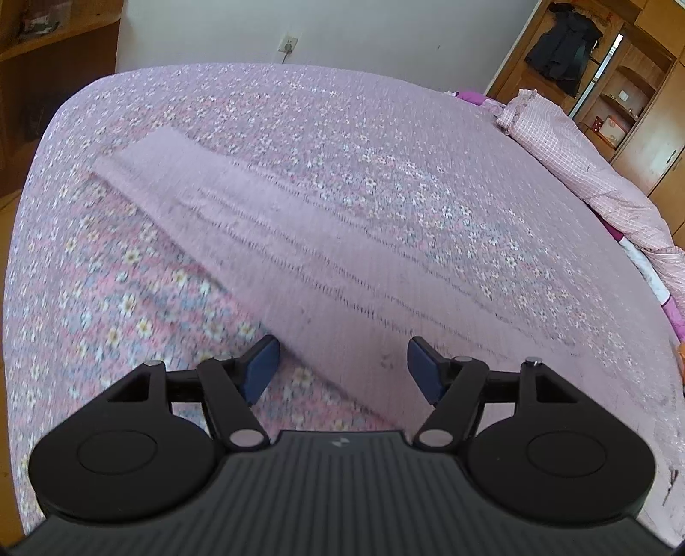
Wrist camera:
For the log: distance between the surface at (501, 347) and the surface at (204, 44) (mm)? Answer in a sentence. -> Going straight from the surface at (501, 347) to the surface at (204, 44) covers 1551 millimeters.
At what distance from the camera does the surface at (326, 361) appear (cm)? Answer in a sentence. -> The surface at (326, 361) is at a depth of 16.1 centimeters.
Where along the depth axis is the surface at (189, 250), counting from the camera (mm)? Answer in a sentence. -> The range from the camera to the surface at (189, 250) is 168 millimeters.
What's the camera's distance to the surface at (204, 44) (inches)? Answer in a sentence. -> Seen from the camera, the surface at (204, 44) lies at a depth of 42.1 inches.
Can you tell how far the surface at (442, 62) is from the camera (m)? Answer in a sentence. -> The surface at (442, 62) lies at roughly 2.125 meters from the camera.
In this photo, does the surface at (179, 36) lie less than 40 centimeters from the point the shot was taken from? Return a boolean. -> false
